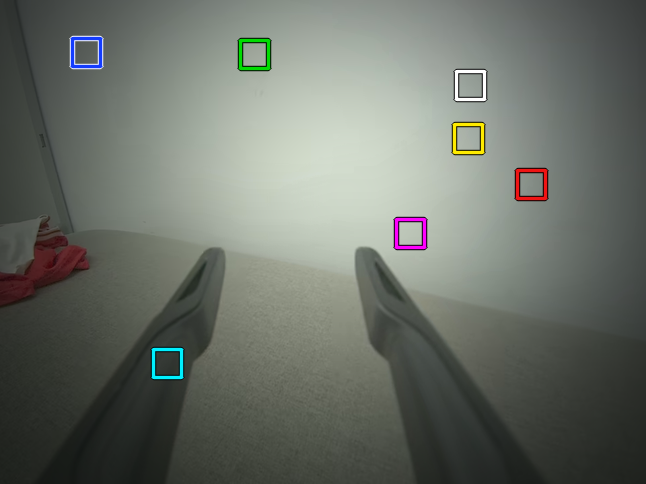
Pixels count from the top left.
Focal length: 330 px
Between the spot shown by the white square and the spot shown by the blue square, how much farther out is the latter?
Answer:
0.210 m
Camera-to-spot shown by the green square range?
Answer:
0.588 m
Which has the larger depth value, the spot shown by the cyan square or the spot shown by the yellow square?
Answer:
the spot shown by the yellow square
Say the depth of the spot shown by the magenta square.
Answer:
0.611 m
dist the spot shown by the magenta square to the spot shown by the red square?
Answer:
0.194 m
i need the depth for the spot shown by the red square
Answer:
0.522 m
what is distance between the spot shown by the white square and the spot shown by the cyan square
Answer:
0.563 m
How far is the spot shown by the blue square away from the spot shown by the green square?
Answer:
0.469 m
